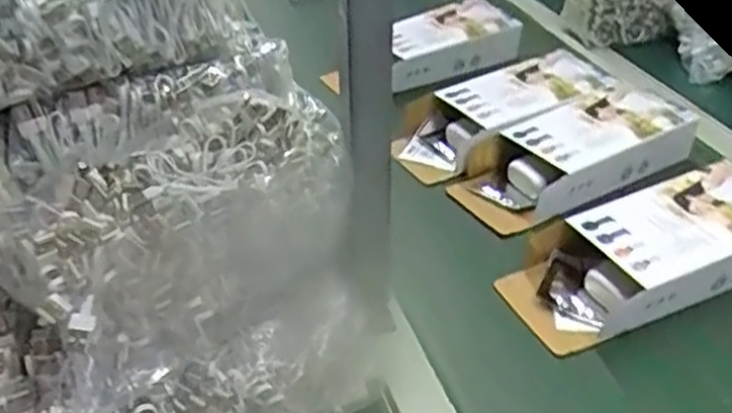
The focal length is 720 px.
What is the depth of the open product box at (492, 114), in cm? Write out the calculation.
Endpoints: (400, 159), (579, 58)
Physical span ≈ 23.1 cm
Span in pixels = √((579 - 400)² + (159 - 58)²) = 206 px
Distance from the camera = focal length × physical span / span in pixels = 720 × 23.1 / 206 = 80.7 cm
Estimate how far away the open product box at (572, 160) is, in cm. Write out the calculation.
Endpoints: (462, 207), (689, 110)
Physical span ≈ 25.1 cm
Span in pixels = √((689 - 462)² + (207 - 110)²) = 247 px
Distance from the camera = focal length × physical span / span in pixels = 720 × 25.1 / 247 = 73.2 cm
